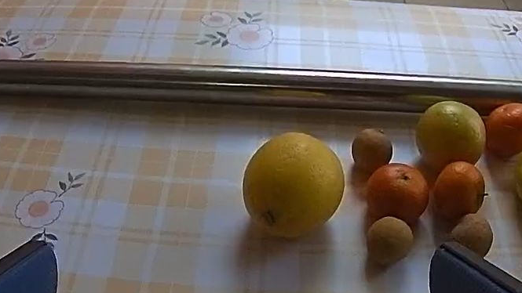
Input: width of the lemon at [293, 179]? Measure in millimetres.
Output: 58 millimetres.
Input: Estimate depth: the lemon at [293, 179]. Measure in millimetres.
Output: 307 millimetres.
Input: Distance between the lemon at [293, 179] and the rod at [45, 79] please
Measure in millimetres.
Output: 212 millimetres.
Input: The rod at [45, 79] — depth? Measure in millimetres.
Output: 417 millimetres.
